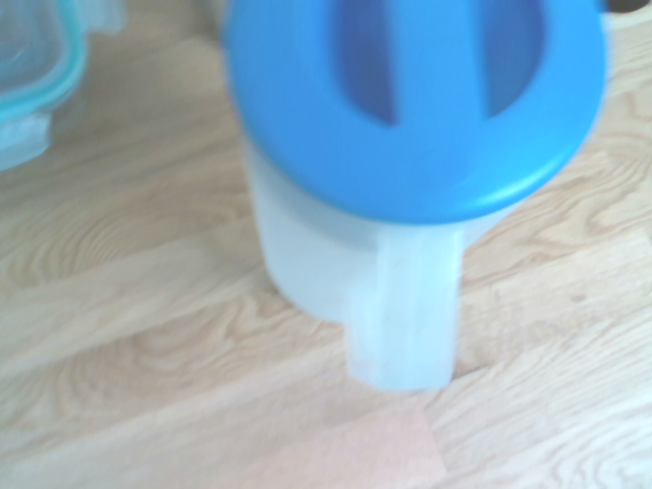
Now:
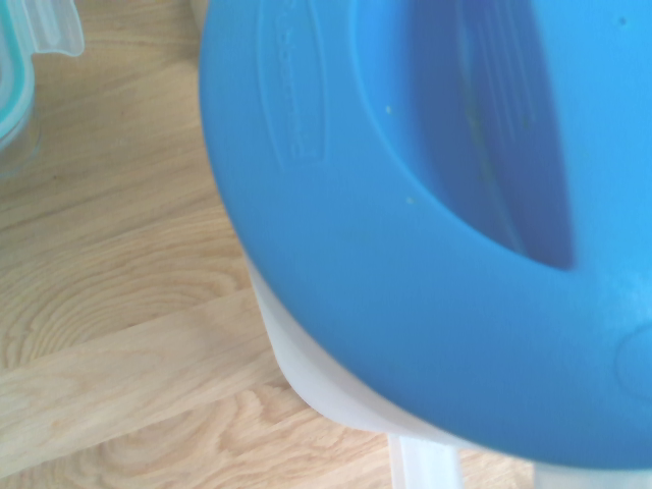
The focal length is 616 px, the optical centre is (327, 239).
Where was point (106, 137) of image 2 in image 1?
[134, 99]
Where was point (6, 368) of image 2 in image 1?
[61, 278]
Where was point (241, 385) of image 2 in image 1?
[242, 290]
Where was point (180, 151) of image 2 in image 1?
[193, 110]
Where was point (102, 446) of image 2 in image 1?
[136, 335]
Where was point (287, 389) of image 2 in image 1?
[276, 293]
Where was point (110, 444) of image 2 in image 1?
[143, 333]
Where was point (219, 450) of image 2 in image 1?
[225, 338]
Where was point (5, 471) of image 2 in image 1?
[63, 351]
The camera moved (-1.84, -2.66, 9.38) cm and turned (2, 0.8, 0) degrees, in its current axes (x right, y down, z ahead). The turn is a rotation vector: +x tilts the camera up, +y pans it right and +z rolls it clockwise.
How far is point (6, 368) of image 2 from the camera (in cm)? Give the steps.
In image 1: (61, 278)
Lens distortion: small
Corrected for the turn = (61, 278) rotated by (-2, -0.8, 0) degrees = (50, 300)
Parallax in y = 300 - 368 = -68 px
Pixels from centre = 300 - 239 = 61 px
Depth = (focal length * move down - pixels from centre * move ahead) / parallax = (616 * (-2.66) - 61 * 9.38) / (-68) = (-1638.56 - 572.18) / (-68) = -2210.74 / (-68) = 32.5 cm
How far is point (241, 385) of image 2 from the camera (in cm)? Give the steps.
In image 1: (242, 290)
Lens distortion: small
Corrected for the turn = (242, 290) rotated by (-2, -0.8, 0) degrees = (233, 312)
Parallax in y = 312 - 385 = -73 px
Pixels from centre = 312 - 239 = 73 px
Depth = (focal length * move down - pixels from centre * move ahead) / parallax = (616 * (-2.66) - 73 * 9.38) / (-73) = (-1638.56 - 684.74) / (-73) = -2323.3 / (-73) = 31.8 cm
